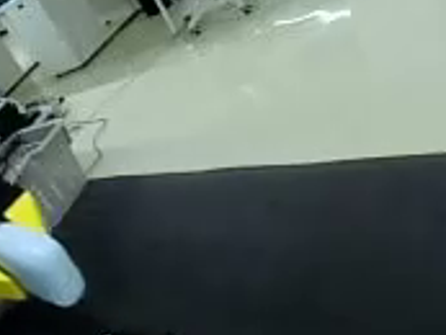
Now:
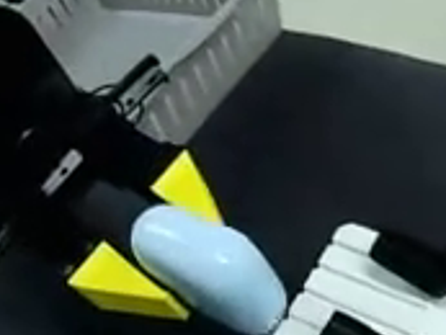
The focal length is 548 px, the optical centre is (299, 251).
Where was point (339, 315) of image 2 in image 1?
out of view
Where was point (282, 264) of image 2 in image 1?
out of view
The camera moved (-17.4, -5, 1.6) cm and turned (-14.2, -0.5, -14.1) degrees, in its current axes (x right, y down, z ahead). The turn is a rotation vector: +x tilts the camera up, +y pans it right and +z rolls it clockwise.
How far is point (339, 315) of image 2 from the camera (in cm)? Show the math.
Match in image 1: out of view, so can't triangulate
Depth by eye ≈ 31.1 cm
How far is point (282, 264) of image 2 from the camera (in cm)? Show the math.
Match in image 1: out of view, so can't triangulate
Depth by eye ≈ 37.7 cm
